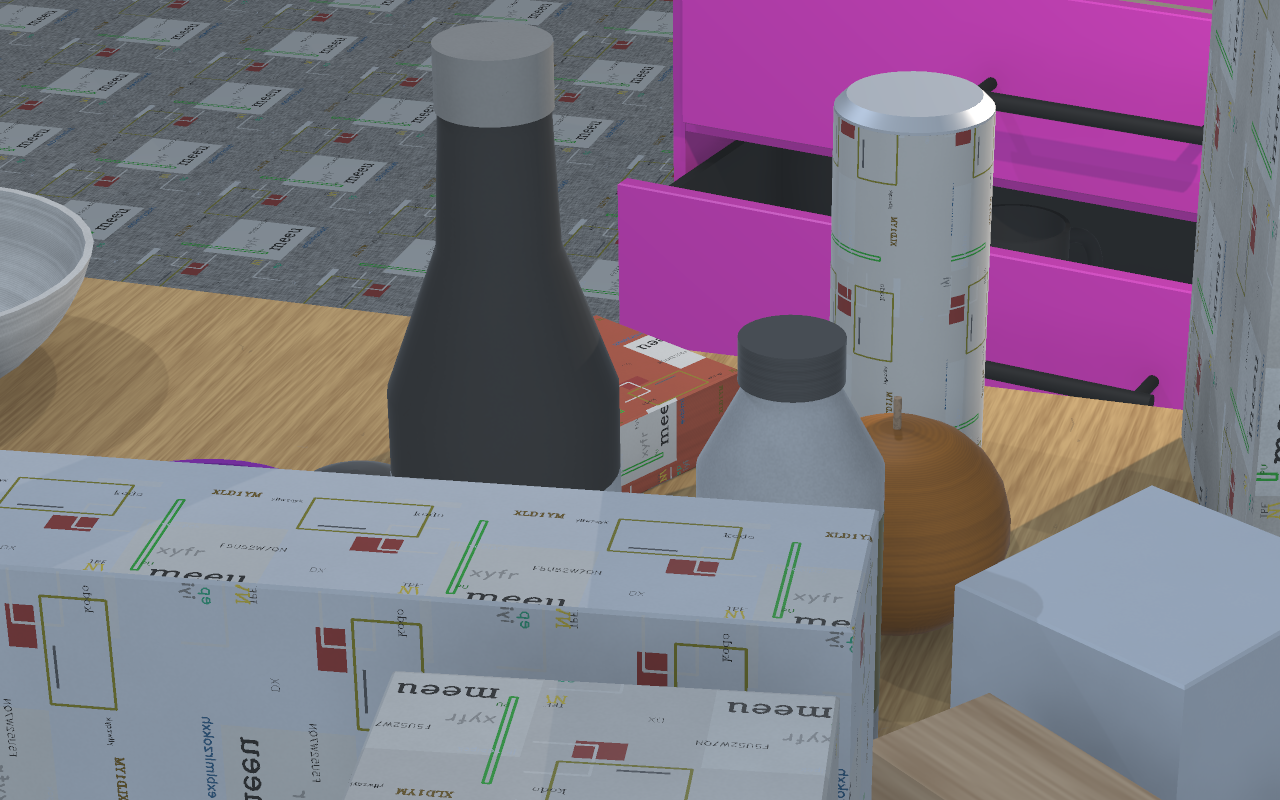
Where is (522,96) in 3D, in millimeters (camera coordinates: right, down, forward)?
(-28, -74, 733)

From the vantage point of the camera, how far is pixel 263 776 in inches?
26.41

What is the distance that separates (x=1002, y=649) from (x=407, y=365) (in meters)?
0.184

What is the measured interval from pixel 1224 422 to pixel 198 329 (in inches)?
16.04

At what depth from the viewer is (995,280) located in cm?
181.3

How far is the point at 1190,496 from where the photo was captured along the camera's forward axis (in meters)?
1.022

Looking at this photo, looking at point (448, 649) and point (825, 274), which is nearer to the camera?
point (448, 649)

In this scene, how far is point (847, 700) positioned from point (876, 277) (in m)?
0.374

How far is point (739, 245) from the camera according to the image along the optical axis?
189.3 cm

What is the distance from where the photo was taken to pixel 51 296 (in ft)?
3.510

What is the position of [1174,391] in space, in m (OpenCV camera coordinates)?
(0.315, -0.005, 1.783)

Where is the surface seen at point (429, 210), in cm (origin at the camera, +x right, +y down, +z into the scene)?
(-23.3, -20.9, 334.1)

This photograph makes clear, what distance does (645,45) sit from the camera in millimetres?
3850

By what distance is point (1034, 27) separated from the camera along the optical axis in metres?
1.835

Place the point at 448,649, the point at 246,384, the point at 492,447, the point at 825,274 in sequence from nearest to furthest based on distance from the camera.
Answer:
the point at 448,649
the point at 492,447
the point at 246,384
the point at 825,274

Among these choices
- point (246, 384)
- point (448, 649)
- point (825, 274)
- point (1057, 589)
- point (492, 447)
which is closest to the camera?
point (448, 649)

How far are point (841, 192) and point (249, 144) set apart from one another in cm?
260.5

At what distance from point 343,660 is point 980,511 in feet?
1.000

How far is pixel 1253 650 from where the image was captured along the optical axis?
2.609 feet

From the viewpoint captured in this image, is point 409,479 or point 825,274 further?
point 825,274

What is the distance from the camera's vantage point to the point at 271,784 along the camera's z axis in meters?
0.671

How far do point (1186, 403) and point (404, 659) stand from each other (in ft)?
1.537
